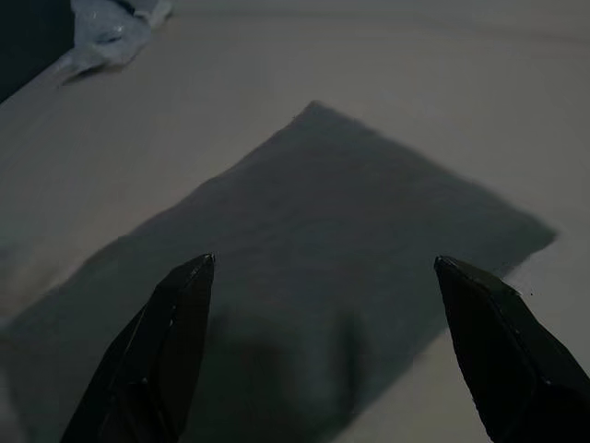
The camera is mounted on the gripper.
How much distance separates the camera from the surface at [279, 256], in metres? 0.251 m
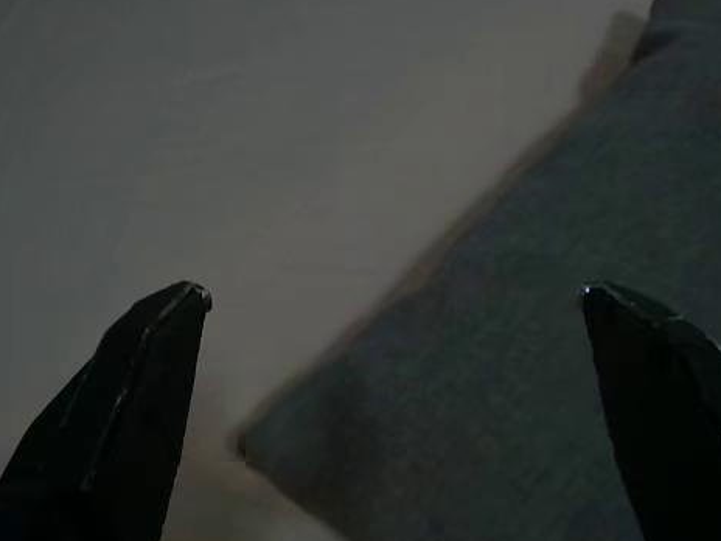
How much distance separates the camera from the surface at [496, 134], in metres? 0.434 m
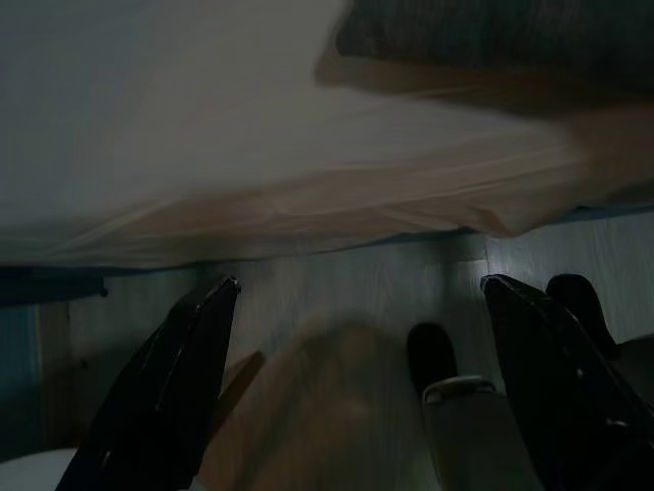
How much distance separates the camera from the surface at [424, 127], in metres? 0.233 m
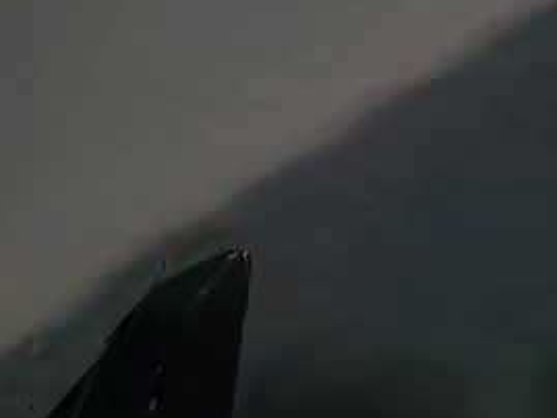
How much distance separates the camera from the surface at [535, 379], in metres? 0.212 m
